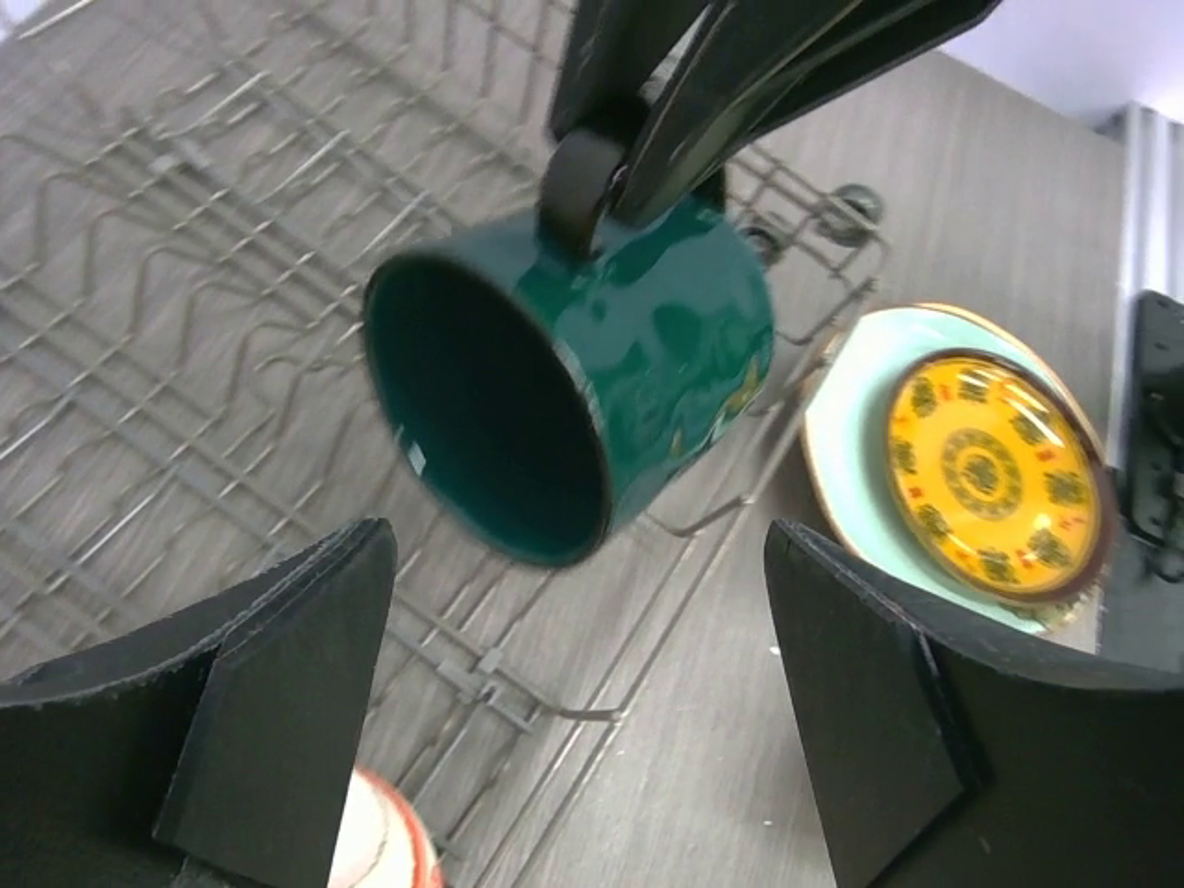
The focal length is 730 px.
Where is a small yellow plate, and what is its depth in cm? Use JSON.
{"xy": [996, 472], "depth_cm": 41.5}
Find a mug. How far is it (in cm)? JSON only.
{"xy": [561, 439], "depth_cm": 21.9}
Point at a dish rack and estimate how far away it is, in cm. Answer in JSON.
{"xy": [215, 161], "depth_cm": 39.1}
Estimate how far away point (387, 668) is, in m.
0.33
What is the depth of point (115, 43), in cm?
40.4
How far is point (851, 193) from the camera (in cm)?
37.9
